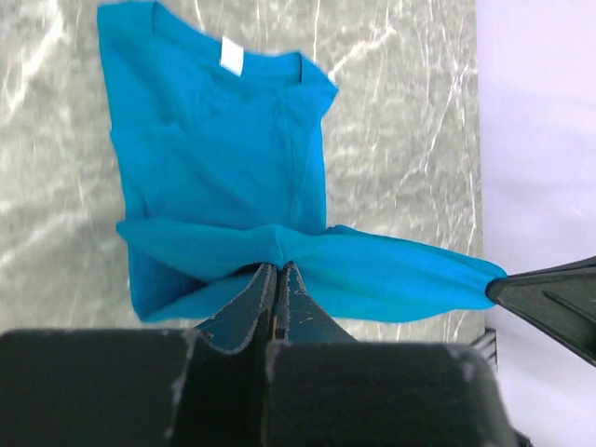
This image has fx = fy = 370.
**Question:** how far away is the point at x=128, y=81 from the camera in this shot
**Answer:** 10.9 inches.

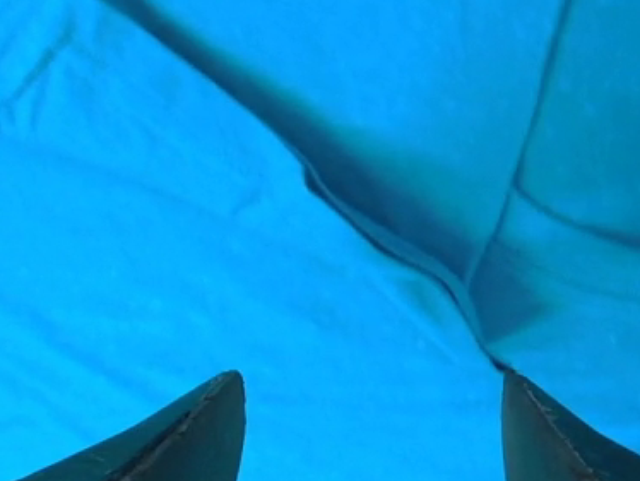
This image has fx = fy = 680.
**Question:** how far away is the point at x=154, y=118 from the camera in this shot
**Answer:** 8.4 inches.

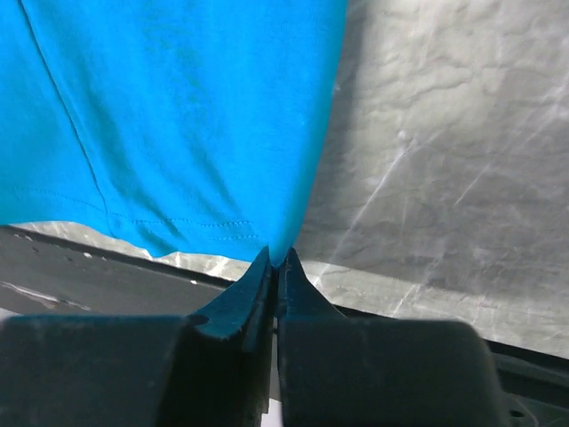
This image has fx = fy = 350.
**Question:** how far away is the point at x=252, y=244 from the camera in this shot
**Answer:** 6.0 inches.

